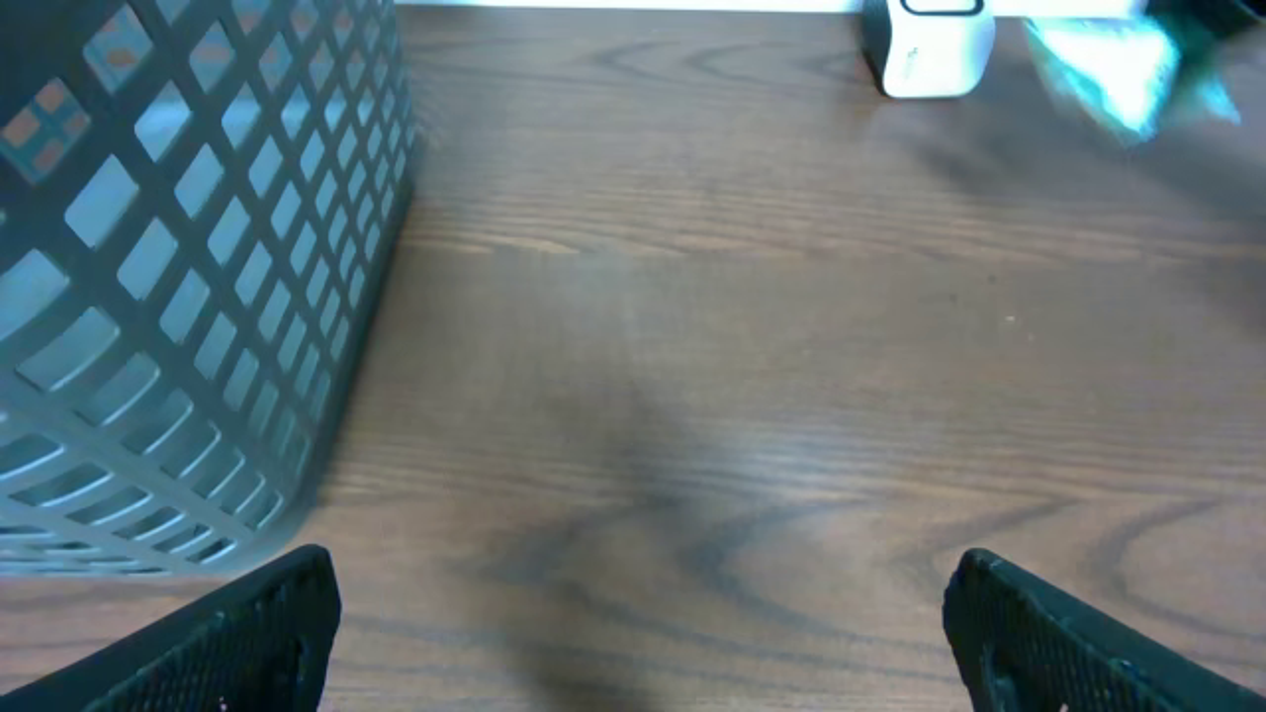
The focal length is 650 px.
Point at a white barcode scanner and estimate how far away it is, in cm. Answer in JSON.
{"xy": [924, 36], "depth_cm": 51.8}
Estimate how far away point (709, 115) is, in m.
0.545
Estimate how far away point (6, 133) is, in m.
0.144
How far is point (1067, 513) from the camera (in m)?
0.349
